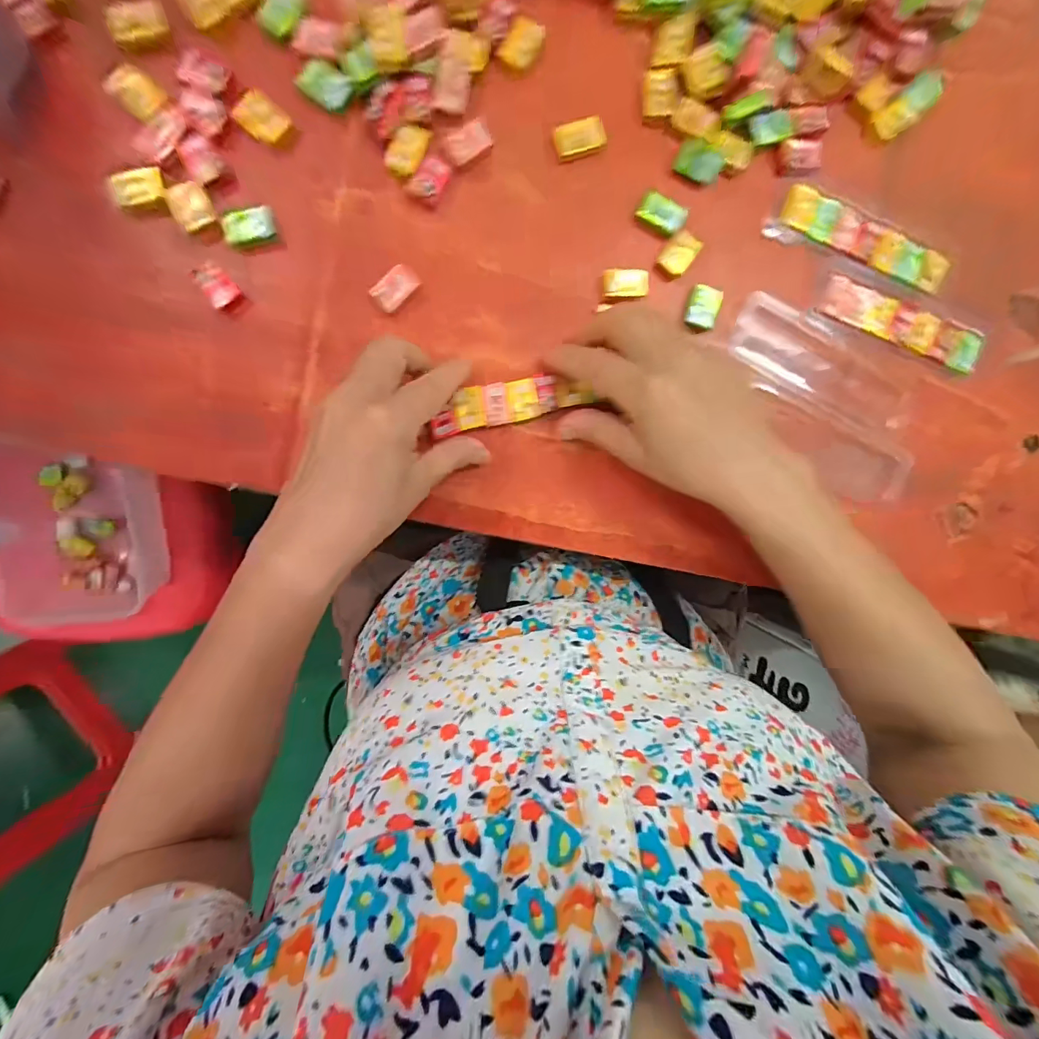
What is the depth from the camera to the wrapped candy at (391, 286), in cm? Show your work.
Edges: (376, 306), (412, 270)
True size across the view: about 3.1 cm
Apparent size = sqrt((412 - 376)^2 + (306 - 270)^2) = 51 px
Focal length: about 440 px
Depth = focal length * true size / apparent size = 440 * 3.1 / 51 = 26.7 cm
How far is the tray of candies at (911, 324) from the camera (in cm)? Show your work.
Edges: (822, 290), (980, 358)
True size across the view: about 11.6 cm
Apparent size = sqrt((980 - 822)^2 + (358 - 290)^2) = 172 px
Depth = focal length * true size / apparent size = 440 * 11.6 / 172 = 29.7 cm
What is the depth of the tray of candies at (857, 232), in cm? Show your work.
Edges: (779, 208), (949, 269)
True size across the view: about 11.9 cm
Apparent size = sqrt((949 - 779)^2 + (269 - 208)^2) = 181 px
Depth = focal length * true size / apparent size = 440 * 11.9 / 181 = 28.9 cm
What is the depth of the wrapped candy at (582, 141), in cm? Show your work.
Edges: (553, 147), (605, 131)
True size across the view: about 3.3 cm
Apparent size = sqrt((605 - 553)^2 + (147 - 131)^2) = 54 px
Depth = focal length * true size / apparent size = 440 * 3.3 / 54 = 26.9 cm
